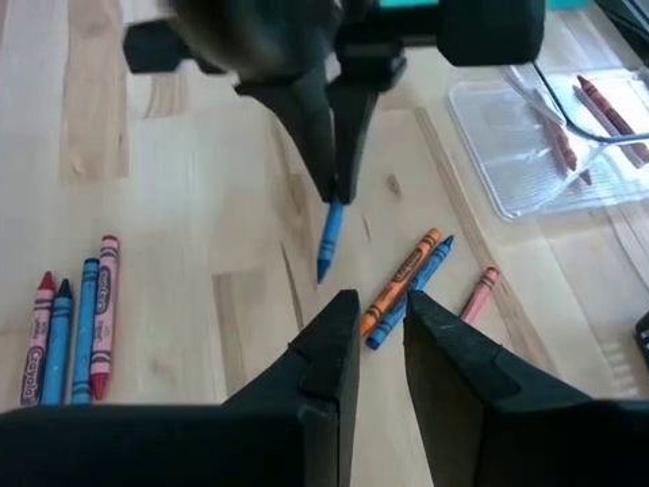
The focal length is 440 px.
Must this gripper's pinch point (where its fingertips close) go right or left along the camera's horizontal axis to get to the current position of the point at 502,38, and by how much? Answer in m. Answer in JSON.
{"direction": "right", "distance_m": 0.049}

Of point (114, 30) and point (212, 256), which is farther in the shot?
point (114, 30)

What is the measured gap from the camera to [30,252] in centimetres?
26.4

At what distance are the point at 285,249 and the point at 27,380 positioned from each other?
148 mm

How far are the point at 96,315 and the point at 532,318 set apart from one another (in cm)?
25.1

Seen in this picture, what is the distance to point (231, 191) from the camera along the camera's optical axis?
29.3 centimetres

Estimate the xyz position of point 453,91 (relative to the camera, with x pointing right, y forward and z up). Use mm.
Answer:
(105, 353, 124)

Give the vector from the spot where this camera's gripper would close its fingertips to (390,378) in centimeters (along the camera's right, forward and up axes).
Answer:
(2.0, 13.4, -5.6)

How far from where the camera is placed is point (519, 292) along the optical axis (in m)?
0.272

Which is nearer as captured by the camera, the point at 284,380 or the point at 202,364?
the point at 284,380

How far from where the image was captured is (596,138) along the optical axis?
1.108 ft

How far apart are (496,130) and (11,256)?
337 millimetres

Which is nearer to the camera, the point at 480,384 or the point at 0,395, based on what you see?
the point at 480,384

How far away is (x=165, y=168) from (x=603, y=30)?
0.423 meters

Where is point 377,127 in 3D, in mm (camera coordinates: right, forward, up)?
(40, 328, 86)

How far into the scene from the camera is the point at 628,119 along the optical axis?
35.2 cm

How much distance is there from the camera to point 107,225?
276mm

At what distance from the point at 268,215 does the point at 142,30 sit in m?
0.124

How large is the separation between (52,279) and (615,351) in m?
0.334

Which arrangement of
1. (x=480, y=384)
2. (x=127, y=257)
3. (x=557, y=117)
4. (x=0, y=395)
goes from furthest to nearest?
(x=557, y=117) > (x=127, y=257) > (x=0, y=395) > (x=480, y=384)

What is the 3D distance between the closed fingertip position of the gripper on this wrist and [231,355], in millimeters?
156

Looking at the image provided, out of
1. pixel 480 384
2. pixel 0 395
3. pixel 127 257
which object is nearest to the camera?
pixel 480 384

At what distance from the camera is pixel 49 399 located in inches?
8.71

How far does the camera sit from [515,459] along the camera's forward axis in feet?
0.175

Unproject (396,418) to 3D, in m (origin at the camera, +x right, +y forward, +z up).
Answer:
(0.039, 0.232, -0.093)

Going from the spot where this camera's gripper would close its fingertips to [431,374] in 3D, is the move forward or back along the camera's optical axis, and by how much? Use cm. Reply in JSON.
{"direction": "back", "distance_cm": 2.7}

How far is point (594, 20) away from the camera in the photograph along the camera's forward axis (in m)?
0.415
